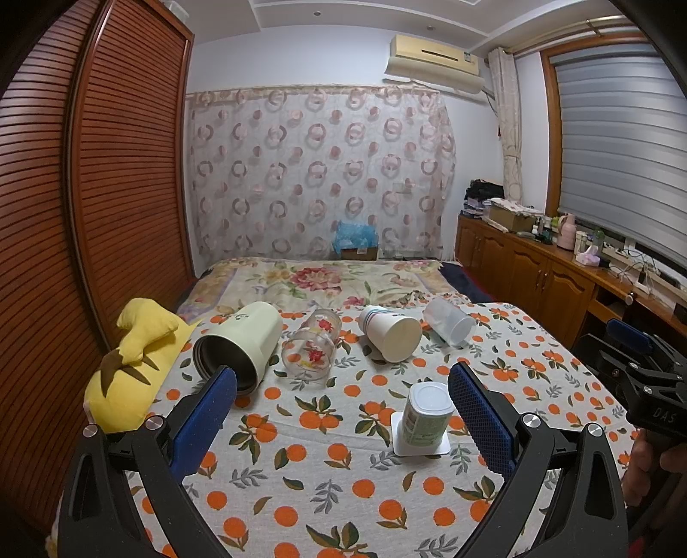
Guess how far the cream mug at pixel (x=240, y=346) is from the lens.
Around 26.8 cm.
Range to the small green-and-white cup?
Around 21.4 cm.
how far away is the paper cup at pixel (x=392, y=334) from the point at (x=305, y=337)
Around 11.6 cm.
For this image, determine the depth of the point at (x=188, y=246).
Around 124.6 cm.
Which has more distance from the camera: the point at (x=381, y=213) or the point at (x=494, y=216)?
The point at (x=381, y=213).
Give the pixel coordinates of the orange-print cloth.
(x=326, y=472)
